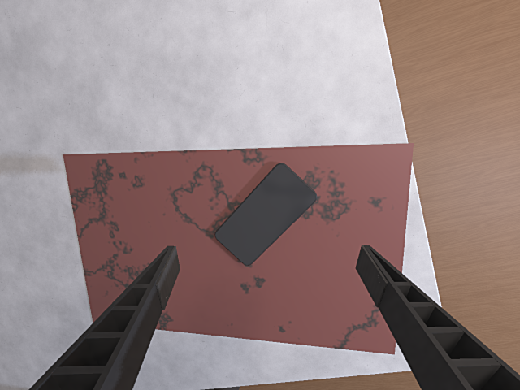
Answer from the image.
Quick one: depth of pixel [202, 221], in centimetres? 33.1 cm
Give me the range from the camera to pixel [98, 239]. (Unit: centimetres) 36.6 cm
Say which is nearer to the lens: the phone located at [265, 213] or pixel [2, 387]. the phone located at [265, 213]
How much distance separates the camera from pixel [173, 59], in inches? 11.7 in
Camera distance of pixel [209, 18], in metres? 0.282 m
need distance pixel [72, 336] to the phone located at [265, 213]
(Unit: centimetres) 43.3 cm
